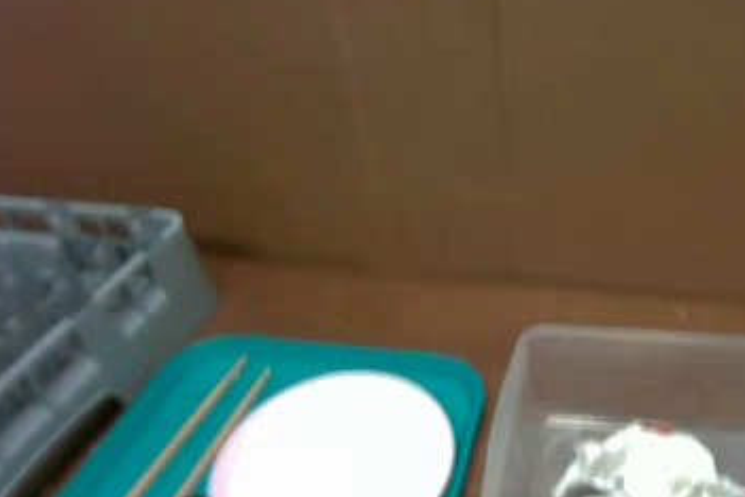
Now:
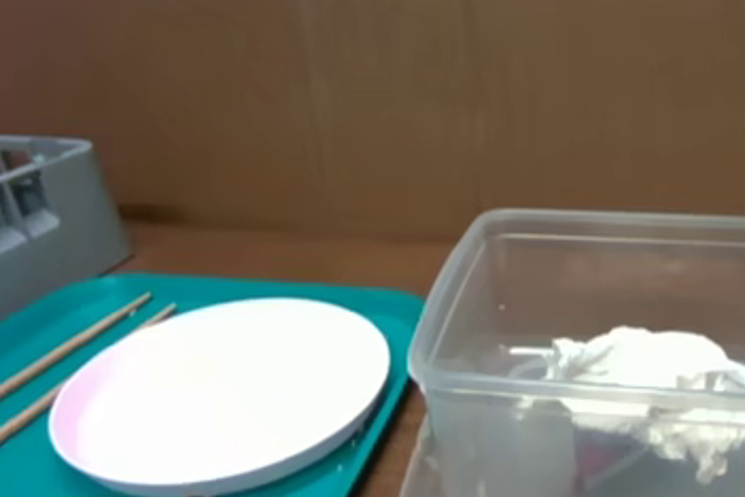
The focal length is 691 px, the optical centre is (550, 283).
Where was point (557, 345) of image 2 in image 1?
[583, 444]
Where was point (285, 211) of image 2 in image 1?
[345, 254]
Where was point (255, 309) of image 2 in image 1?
[341, 383]
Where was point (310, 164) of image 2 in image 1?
[366, 219]
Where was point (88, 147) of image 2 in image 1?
[179, 222]
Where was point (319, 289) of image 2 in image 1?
[386, 357]
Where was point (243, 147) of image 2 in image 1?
[306, 204]
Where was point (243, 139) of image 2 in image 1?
[305, 197]
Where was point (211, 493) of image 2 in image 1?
out of view
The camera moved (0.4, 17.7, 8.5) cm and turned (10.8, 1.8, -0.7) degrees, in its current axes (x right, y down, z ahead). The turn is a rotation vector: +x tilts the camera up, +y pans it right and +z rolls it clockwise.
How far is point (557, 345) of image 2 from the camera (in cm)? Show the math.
In image 1: (583, 444)
Lens distortion: small
With the camera's turn undone = (583, 444) rotated by (-10.8, -1.8, 0.7) degrees = (560, 589)
Parallax in y = 589 − 345 = 244 px
Pixels from centre = 589 − 283 = 306 px
Depth = (focal length × move down − pixels from centre × move ahead) / parallax = (691 × 17.7 − 306 × 8.5) / 244 = (12230.7 − 2601) / 244 = 9629.7 / 244 = 39.5 cm
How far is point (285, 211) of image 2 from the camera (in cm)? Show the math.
In image 1: (345, 254)
Lens distortion: small
With the camera's turn undone = (345, 254) rotated by (-10.8, -1.8, 0.7) degrees = (319, 383)
Parallax in y = 383 − 211 = 172 px
Pixels from centre = 383 − 283 = 100 px
Depth = (focal length × move down − pixels from centre × move ahead) / parallax = (691 × 17.7 − 100 × 8.5) / 172 = (12230.7 − 850) / 172 = 11380.7 / 172 = 66.2 cm
